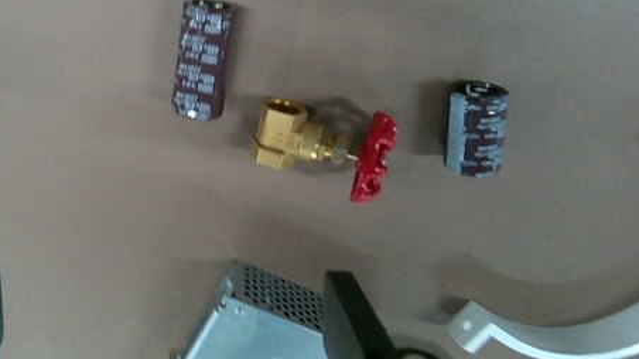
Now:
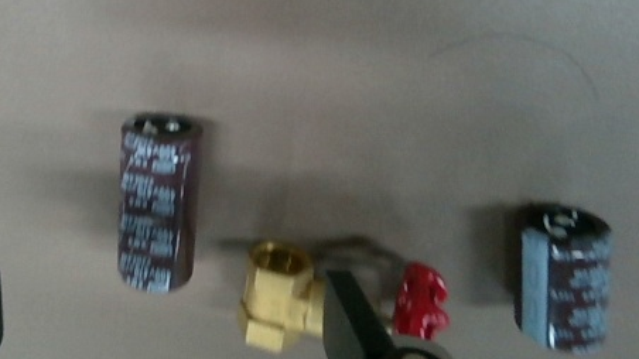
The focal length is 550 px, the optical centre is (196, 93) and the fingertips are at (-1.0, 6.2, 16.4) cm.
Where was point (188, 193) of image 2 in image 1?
[225, 53]
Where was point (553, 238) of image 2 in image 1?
[470, 97]
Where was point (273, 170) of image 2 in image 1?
[284, 45]
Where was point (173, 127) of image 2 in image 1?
[218, 6]
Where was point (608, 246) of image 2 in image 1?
[505, 104]
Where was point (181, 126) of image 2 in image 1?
[224, 6]
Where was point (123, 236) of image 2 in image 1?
[179, 79]
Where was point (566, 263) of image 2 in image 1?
[475, 112]
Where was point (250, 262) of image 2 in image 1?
[264, 106]
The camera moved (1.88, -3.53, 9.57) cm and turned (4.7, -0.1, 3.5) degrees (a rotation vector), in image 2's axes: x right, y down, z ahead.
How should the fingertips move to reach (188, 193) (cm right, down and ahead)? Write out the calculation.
In image 1: (225, 53)
Lens distortion: small
Without the rotation = (225, 53) rotated by (-4.7, 0.1, -3.5) degrees = (225, 96)
Disparity in y = 96 − 193 = -97 px
Pixels from centre = 96 − 93 = 3 px
Depth = (focal length × move down − pixels from centre × move ahead) / disparity = (550 × (-3.53) − 3 × 9.57) / (-97) = (-1941.5 − 28.71) / (-97) = -1970.21 / (-97) = 20.3 cm
Right of the camera = (x − centre x) × depth / focal length = (188 − 196) × 20.3 / 550 = -0.3 cm
Down from the camera = (y − centre y) × depth / focal length = (193 − 93) × 20.3 / 550 = 3.7 cm
Offset = (right, down, depth) − fingertips = (-0.3, 3.7, 20.3) − (-1.0, 6.2, 16.4) = (0.7, -2.5, 3.9) cm
Is that point where the fingertips would close? no
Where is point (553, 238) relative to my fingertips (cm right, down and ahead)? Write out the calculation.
In image 1: (470, 97)
Lens distortion: small
Without the rotation = (470, 97) rotated by (-4.7, 0.1, -3.5) degrees = (473, 125)
Disparity in y = 125 − 238 = -113 px
Pixels from centre = 125 − 93 = 32 px
Depth = (focal length × move down − pixels from centre × move ahead) / disparity = (550 × (-3.53) − 32 × 9.57) / (-113) = (-1941.5 − 306.24) / (-113) = -2247.74 / (-113) = 19.9 cm
Right of the camera ≈ 13.1 cm
Down from the camera ≈ 5.3 cm
Offset = (right, down, depth) − fingertips = (13.1, 5.3, 19.9) − (-1.0, 6.2, 16.4) = (14.1, -0.9, 3.5) cm
Is that point where the fingertips would close? no
